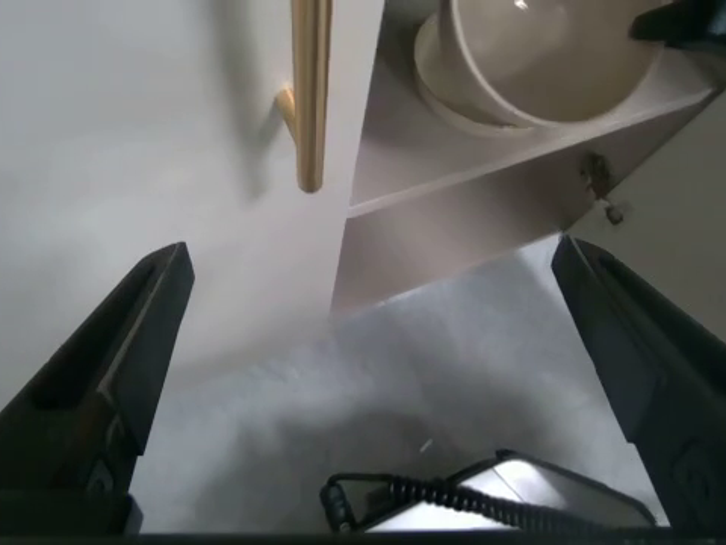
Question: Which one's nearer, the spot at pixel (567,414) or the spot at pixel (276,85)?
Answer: spot at pixel (276,85)

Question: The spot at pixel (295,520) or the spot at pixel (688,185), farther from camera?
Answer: spot at pixel (295,520)

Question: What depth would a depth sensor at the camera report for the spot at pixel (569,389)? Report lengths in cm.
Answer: 76.6

